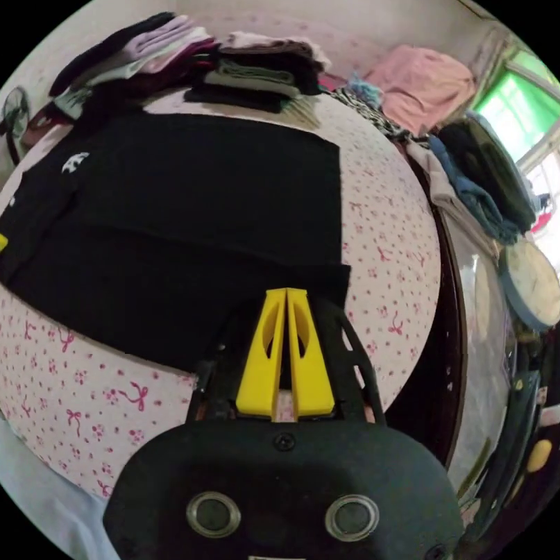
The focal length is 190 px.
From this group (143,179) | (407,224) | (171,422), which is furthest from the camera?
(407,224)

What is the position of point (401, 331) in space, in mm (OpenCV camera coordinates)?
(165, 67, 225)

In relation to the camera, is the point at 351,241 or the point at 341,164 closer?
the point at 351,241

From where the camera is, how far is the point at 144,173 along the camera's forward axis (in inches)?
8.77

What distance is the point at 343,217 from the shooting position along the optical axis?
0.277 meters

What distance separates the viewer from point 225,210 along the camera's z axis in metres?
0.225

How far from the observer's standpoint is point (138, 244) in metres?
0.183

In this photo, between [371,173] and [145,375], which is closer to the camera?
[145,375]

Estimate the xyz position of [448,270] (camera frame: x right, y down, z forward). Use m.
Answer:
(0.342, -0.024, 0.304)

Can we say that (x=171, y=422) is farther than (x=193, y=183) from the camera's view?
No

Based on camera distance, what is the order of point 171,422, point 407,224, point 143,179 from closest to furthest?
point 171,422, point 143,179, point 407,224

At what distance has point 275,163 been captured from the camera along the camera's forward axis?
0.282 m

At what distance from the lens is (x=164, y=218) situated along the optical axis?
202 millimetres

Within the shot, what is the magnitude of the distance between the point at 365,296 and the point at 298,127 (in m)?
0.407

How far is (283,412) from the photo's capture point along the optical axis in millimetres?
161

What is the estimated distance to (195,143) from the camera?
267mm

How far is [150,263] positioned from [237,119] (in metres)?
0.352

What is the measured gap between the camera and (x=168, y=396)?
0.143 metres

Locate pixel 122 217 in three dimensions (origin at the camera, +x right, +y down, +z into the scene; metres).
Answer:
(-0.198, -0.081, 0.190)

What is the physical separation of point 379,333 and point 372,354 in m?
0.029

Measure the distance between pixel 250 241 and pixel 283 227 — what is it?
47 millimetres

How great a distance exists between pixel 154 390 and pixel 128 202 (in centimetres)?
23.1

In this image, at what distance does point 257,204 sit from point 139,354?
0.219 metres
